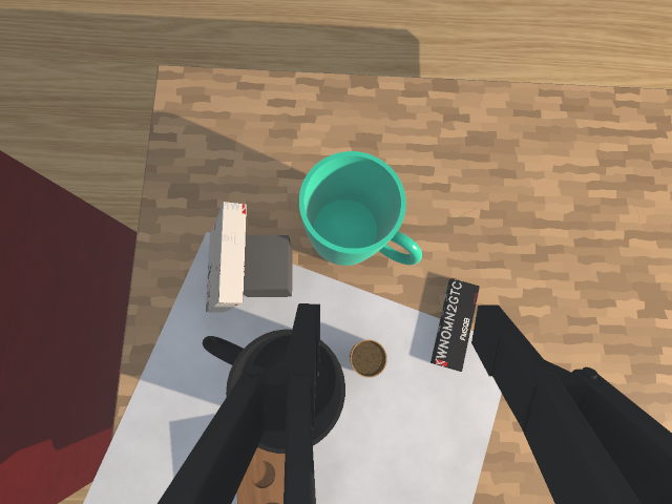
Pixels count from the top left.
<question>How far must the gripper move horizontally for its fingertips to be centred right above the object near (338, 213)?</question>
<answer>Approximately 103 mm</answer>
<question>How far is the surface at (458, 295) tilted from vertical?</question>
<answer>Approximately 90°</answer>
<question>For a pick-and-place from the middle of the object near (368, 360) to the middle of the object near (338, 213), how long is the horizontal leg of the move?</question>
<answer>Approximately 127 mm</answer>
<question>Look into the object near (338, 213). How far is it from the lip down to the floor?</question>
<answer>Approximately 89 mm</answer>
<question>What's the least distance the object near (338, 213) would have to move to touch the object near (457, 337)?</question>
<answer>Approximately 51 mm</answer>
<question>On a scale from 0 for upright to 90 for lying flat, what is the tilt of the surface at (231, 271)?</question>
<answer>Approximately 71°</answer>
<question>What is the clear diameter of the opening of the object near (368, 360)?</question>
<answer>Approximately 31 mm</answer>
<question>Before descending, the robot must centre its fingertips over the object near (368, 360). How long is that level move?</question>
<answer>Approximately 26 mm</answer>
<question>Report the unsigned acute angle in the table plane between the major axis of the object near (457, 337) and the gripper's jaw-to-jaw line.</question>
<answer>Approximately 75°</answer>
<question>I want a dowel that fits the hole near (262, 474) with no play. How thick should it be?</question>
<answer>Approximately 21 mm</answer>
